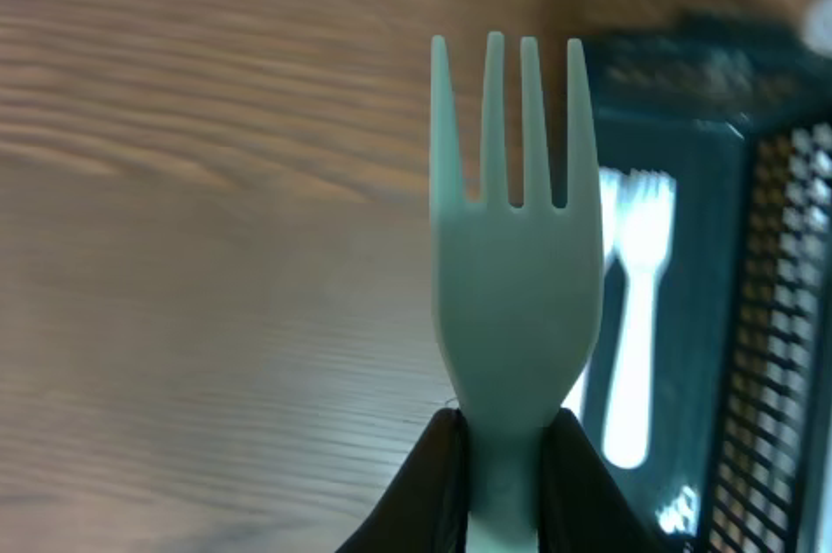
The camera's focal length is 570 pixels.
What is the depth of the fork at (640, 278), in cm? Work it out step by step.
Actual span ≈ 16.5 cm
Edge pixels: (622, 468), (650, 173)
Span in pixels = sqrt((650 - 622)^2 + (468 - 173)^2) = 296 px
Depth = focal length * actual span / span in pixels = 570 * 16.5 / 296 = 31.8 cm
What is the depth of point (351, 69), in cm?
31.2
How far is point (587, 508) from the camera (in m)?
0.06
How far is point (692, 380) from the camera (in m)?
0.32
